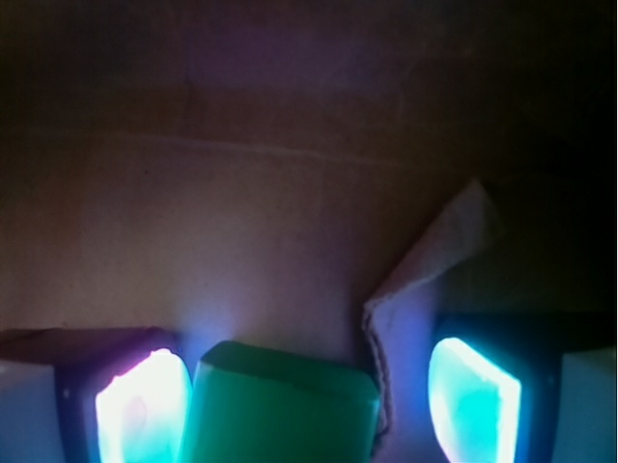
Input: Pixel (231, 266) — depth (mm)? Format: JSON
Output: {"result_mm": 78}
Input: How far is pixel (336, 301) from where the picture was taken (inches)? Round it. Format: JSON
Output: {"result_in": 3}
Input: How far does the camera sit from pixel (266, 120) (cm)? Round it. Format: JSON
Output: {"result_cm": 8}
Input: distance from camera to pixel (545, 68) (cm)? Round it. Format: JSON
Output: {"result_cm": 8}
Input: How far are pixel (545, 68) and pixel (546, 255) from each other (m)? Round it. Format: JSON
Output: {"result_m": 0.05}
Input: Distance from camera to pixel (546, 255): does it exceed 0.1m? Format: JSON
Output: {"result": false}
